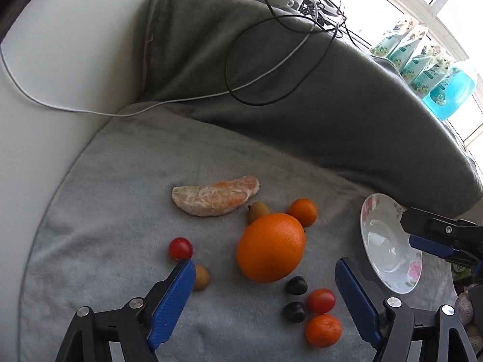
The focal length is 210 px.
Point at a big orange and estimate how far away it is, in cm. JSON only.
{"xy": [270, 245], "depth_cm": 18.4}
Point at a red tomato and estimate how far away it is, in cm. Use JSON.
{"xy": [321, 300], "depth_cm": 20.6}
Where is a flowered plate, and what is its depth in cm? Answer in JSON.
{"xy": [396, 262], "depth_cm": 30.8}
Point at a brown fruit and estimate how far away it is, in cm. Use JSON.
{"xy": [203, 276], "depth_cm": 18.2}
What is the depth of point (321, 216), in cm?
29.2
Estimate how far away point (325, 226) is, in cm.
28.6
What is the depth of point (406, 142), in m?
0.297
